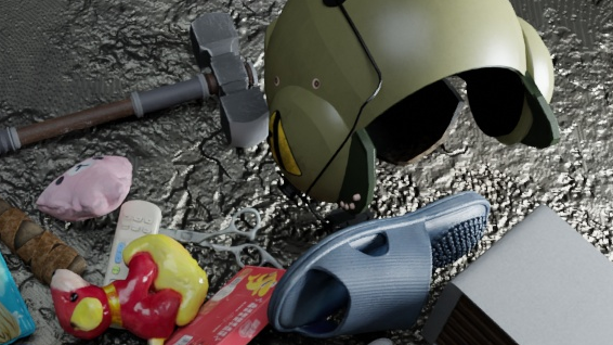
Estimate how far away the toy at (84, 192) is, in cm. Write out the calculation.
Edge pixels: (36, 200), (132, 180)
Physical span parallel to the image plane ≈ 9.0 cm
Span in the image = √((132 − 36)² + (200 − 180)²) = 98 px
Focal length ≈ 990 px
Distance from the camera = focal length × physical span ÷ span in the image = 990 × 9.0 ÷ 98 = 90.9 cm
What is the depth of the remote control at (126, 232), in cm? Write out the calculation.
Edge pixels: (142, 200), (123, 279)
Physical span parallel to the image plane ≈ 7.5 cm
Span in the image = √((142 − 123)² + (279 − 200)²) = 81 px
Distance from the camera = focal length × physical span ÷ span in the image = 990 × 7.5 ÷ 81 = 91.7 cm
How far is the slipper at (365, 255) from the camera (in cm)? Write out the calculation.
Edge pixels: (270, 300), (483, 234)
Physical span parallel to the image plane ≈ 19.4 cm
Span in the image = √((483 − 270)² + (300 − 234)²) = 223 px
Distance from the camera = focal length × physical span ÷ span in the image = 990 × 19.4 ÷ 223 = 86.1 cm
